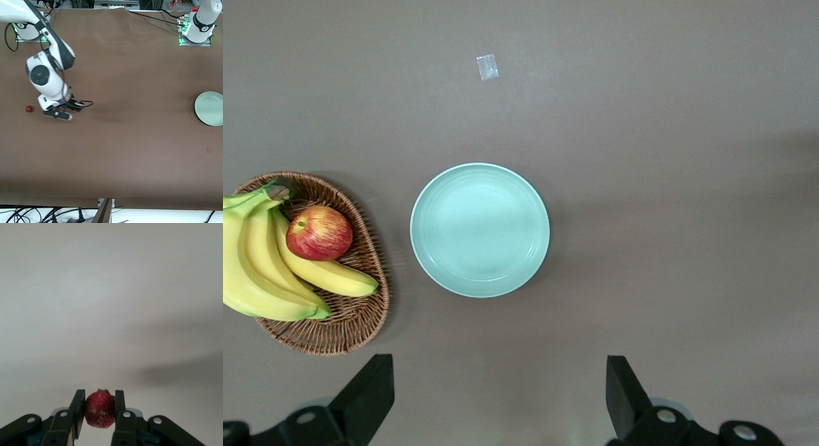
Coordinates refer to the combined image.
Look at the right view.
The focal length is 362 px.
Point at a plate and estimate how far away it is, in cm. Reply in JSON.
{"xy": [480, 229], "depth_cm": 53.2}
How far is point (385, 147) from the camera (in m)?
0.506
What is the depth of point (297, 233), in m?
0.456
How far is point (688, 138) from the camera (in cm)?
51.3
